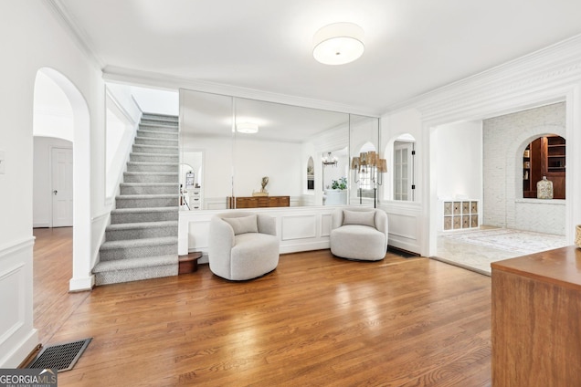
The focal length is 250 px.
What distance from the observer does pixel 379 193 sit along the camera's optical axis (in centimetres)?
519

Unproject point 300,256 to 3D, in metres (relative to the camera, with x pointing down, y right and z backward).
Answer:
(1.07, 0.16, -4.29)

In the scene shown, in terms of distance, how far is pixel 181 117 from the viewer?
379 cm

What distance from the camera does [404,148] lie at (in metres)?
6.11

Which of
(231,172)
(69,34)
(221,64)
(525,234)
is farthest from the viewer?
(525,234)

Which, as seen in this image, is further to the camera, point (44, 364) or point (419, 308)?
point (419, 308)

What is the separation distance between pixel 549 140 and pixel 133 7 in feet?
35.6

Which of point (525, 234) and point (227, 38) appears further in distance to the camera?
point (525, 234)

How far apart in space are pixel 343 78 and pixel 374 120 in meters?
1.90

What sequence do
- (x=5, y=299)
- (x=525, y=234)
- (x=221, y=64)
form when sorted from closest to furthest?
(x=5, y=299) → (x=221, y=64) → (x=525, y=234)

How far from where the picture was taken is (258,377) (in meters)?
1.59

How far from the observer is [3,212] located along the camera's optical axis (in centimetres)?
158

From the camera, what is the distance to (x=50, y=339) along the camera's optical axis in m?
2.00

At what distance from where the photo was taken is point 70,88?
259 cm

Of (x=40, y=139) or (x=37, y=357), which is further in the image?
(x=40, y=139)

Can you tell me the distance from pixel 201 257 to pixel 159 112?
395cm

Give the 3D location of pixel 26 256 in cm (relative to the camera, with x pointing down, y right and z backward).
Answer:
(44, -187, -181)

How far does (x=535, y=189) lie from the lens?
25.0 ft

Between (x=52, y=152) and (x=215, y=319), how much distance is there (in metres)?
7.61

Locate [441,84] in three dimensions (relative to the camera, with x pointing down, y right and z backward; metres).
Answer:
(-1.60, 2.22, -3.73)

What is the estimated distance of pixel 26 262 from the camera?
1.83 metres

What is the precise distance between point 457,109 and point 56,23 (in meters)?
4.69

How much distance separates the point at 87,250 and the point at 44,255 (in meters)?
2.19
